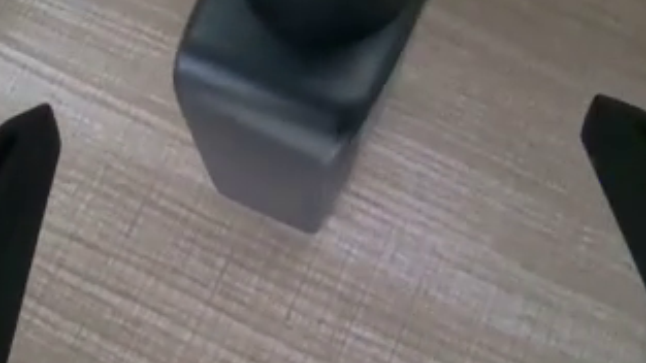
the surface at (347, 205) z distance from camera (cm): 21
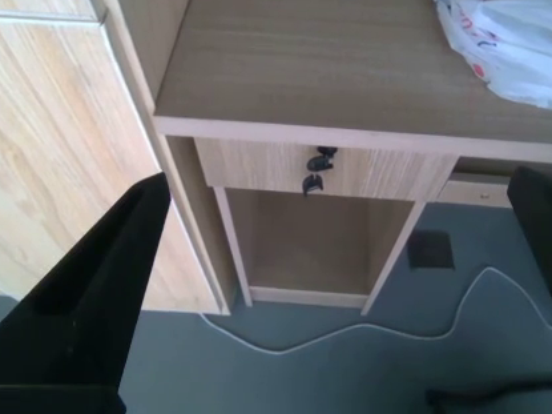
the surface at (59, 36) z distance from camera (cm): 36
